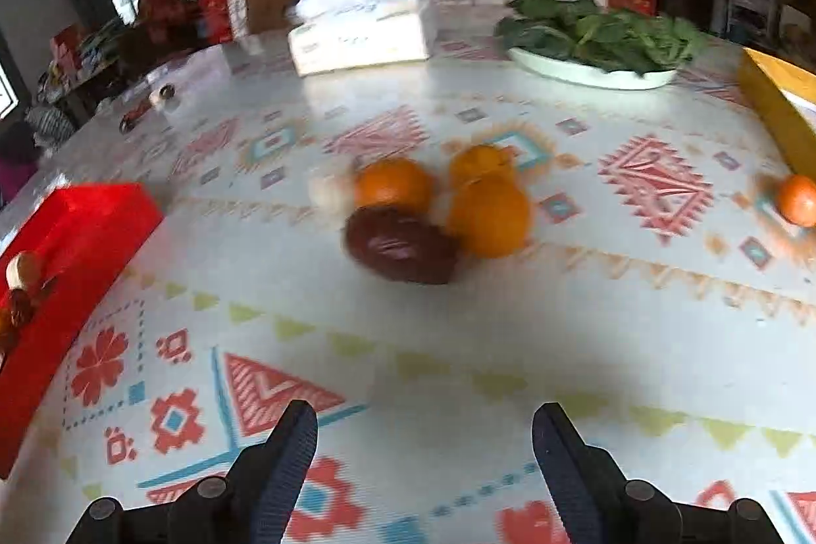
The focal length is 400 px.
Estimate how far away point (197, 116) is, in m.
0.375
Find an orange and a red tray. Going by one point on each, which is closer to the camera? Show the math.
Orange: at (489, 220), depth ≈ 15.6 cm
Red tray: at (83, 226), depth ≈ 27.7 cm
Comparison: 15.6 < 27.7
Closer: orange
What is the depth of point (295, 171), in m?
0.250
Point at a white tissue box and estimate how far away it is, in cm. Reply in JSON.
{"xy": [376, 33], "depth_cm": 32.1}
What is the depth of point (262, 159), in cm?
27.0
